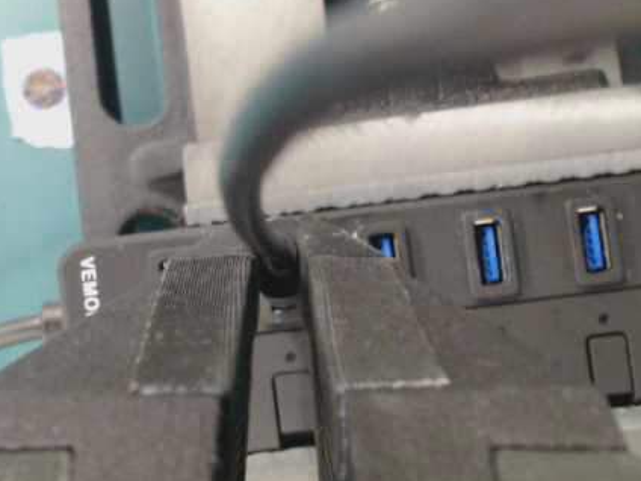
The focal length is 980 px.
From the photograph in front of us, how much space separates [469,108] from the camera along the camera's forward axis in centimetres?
19.8

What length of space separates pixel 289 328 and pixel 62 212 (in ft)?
0.28

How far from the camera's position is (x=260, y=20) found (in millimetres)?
224

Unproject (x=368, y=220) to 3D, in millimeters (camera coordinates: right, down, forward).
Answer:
(9, -4, 195)

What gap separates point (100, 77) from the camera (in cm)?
24.5

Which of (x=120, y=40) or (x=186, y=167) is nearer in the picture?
(x=186, y=167)

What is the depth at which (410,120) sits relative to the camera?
19.8 cm

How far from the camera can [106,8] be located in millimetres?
254

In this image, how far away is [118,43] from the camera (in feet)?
0.83

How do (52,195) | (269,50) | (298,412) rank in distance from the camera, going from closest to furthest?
(298,412), (269,50), (52,195)

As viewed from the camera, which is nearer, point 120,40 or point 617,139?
point 617,139

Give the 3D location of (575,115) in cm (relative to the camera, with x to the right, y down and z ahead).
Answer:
(5.1, -2.5, 19.8)

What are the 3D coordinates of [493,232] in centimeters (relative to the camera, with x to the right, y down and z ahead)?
(3.4, -0.2, 19.6)

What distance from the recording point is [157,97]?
253 mm

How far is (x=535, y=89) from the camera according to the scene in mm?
203

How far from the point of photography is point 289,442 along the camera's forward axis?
0.20 m

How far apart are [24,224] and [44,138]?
2.3cm

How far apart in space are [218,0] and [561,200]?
0.09 m

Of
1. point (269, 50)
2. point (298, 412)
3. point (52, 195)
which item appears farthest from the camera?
point (52, 195)

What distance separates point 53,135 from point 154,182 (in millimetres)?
34

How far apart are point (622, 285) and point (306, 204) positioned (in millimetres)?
64

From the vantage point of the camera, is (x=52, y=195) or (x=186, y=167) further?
(x=52, y=195)

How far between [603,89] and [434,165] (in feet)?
0.12
